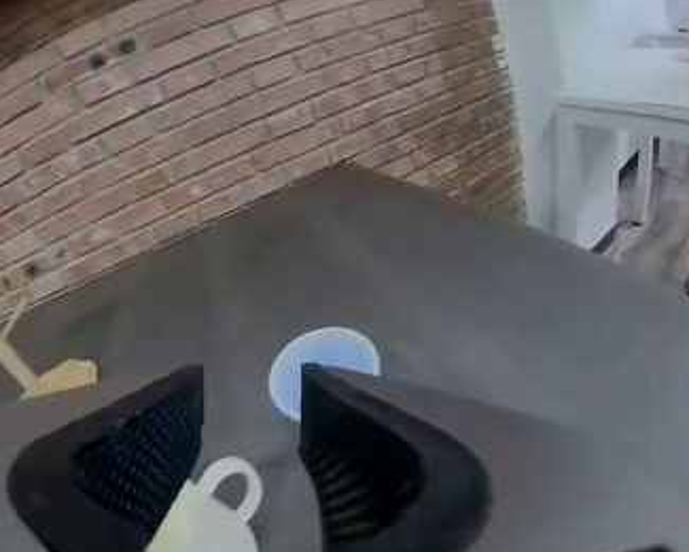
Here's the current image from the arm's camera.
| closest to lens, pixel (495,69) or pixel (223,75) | Pixel (223,75) |
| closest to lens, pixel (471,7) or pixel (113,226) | Pixel (113,226) |
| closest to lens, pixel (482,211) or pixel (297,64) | Pixel (482,211) |
